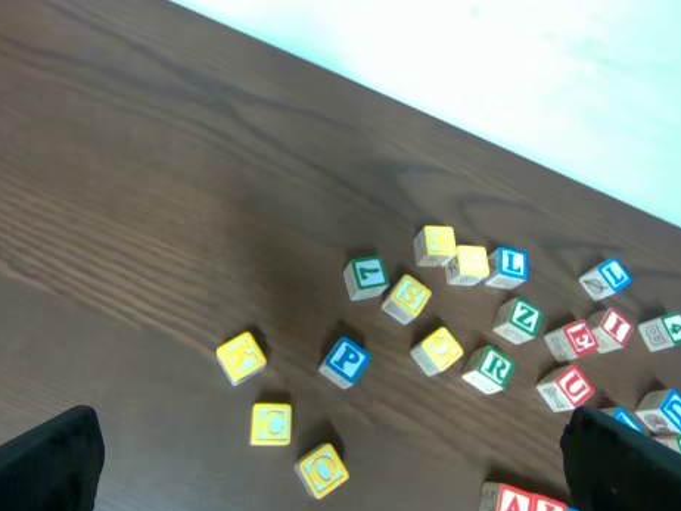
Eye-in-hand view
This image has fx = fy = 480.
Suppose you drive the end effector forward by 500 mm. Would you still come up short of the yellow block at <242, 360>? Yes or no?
No.
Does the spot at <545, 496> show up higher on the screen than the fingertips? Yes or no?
No.
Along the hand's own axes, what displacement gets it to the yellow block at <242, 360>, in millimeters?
68 to the left; 162 down; 237 forward
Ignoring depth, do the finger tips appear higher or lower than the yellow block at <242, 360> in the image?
Lower.
